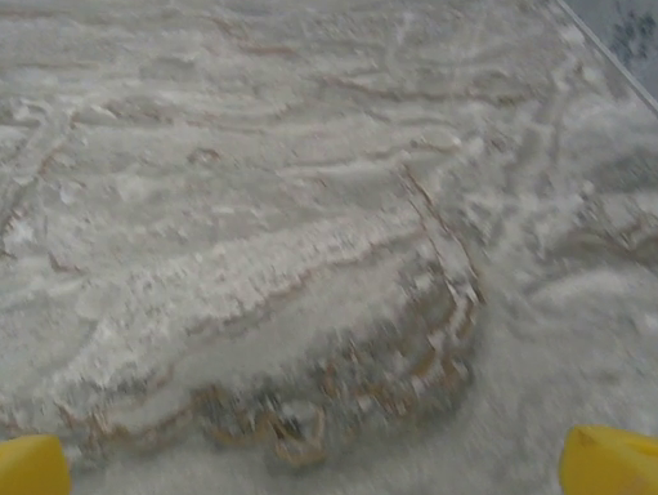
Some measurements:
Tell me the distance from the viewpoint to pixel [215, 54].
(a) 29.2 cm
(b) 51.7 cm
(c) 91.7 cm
(a) 29.2 cm
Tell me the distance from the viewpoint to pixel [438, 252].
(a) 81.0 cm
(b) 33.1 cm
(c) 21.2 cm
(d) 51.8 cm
(c) 21.2 cm
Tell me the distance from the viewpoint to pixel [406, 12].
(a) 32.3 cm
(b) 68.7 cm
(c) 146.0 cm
(a) 32.3 cm
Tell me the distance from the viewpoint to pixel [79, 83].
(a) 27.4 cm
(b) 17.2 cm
(a) 27.4 cm
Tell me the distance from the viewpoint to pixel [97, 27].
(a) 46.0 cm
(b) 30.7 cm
(b) 30.7 cm
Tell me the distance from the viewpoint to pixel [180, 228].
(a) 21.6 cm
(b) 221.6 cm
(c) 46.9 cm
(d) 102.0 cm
(a) 21.6 cm
